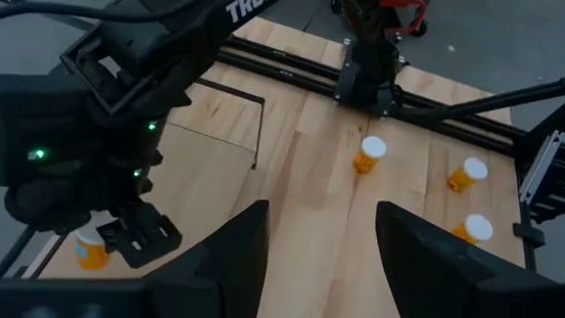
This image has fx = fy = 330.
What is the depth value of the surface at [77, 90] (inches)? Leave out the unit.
9.4

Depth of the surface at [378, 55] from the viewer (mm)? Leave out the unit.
589

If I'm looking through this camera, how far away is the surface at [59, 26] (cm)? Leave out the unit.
190.6

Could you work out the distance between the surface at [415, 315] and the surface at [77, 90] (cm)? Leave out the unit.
25.4

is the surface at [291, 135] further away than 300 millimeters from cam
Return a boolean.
True

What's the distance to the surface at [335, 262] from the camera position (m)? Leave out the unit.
0.535

